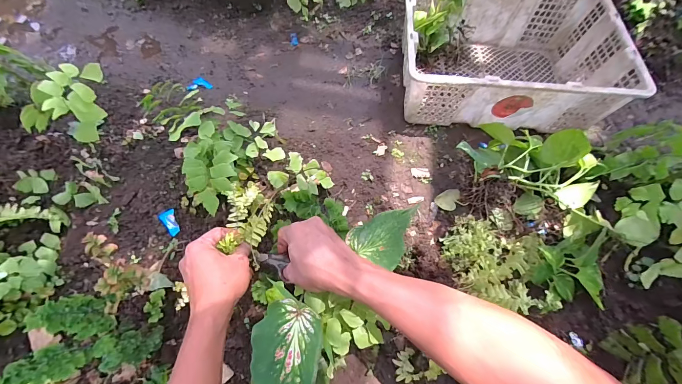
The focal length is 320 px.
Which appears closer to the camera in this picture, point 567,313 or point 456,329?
point 456,329

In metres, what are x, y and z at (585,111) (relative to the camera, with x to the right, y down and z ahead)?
(0.506, -0.168, 0.656)

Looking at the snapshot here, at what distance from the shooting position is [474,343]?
0.28m

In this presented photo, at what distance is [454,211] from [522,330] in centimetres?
37.1

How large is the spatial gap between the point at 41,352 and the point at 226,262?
236mm

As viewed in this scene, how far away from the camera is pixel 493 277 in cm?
50.8

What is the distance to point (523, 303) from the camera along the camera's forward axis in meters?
0.51

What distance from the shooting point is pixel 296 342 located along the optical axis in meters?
0.32

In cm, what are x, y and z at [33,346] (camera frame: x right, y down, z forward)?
(-45.1, 22.6, 46.4)

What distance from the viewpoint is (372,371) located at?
0.49m

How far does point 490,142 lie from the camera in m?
0.68

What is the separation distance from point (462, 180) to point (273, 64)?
21.94 inches

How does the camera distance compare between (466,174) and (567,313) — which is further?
(466,174)

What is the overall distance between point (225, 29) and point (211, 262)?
740mm

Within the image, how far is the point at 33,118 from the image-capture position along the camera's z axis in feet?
1.73

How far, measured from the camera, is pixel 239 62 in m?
0.83

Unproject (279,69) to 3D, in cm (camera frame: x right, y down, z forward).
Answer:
(-16.1, -31.8, 82.2)

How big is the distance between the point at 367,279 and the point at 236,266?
165 millimetres

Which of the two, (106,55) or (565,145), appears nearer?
(565,145)

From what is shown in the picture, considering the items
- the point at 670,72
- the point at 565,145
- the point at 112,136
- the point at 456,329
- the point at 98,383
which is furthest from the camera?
the point at 670,72

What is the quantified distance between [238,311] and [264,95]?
1.689 feet

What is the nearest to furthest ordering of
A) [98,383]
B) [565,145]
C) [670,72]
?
[98,383], [565,145], [670,72]

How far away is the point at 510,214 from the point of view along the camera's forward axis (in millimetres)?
597
